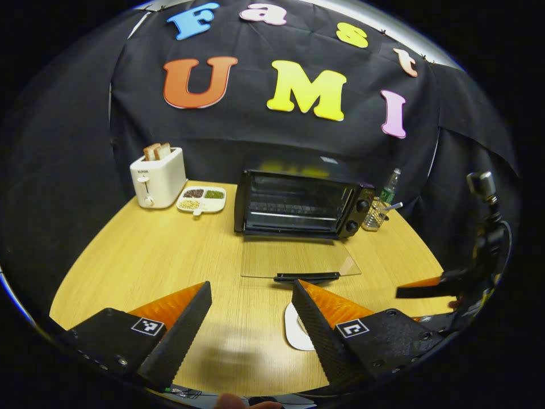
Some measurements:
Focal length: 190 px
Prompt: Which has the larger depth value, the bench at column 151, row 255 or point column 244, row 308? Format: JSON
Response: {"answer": "bench at column 151, row 255"}

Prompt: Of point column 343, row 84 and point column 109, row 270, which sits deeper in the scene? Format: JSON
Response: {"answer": "point column 343, row 84"}

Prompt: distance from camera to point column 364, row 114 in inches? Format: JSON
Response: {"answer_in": 25.5}

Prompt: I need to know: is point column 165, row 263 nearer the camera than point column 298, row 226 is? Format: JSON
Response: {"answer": true}

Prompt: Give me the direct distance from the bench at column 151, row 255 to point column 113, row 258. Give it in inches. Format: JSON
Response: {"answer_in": 4.0}

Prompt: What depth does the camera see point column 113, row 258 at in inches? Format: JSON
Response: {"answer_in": 10.7}

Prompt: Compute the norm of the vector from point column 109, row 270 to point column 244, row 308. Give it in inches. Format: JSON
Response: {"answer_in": 12.0}

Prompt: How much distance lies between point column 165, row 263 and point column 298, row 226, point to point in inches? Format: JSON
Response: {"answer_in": 12.9}

